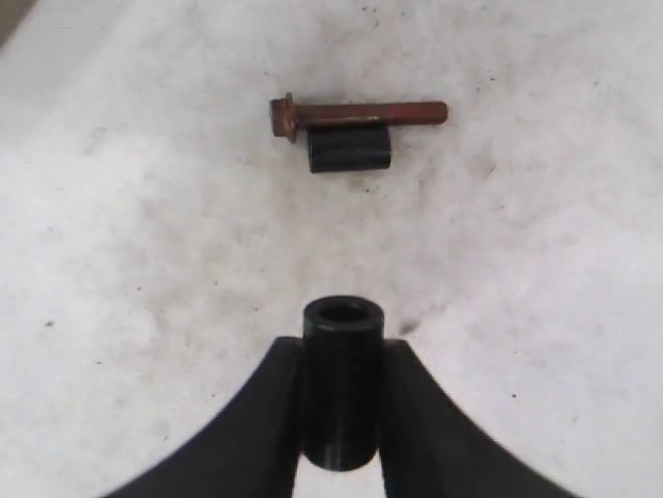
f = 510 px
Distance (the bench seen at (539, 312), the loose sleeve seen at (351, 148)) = 13.4 cm
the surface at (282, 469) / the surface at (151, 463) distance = 22.8 cm
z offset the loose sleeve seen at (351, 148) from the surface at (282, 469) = 18.4 cm
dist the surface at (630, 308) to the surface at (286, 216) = 19.2 cm
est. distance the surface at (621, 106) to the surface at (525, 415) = 17.3 cm
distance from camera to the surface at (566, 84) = 27.7 cm
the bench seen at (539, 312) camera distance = 27.7 cm
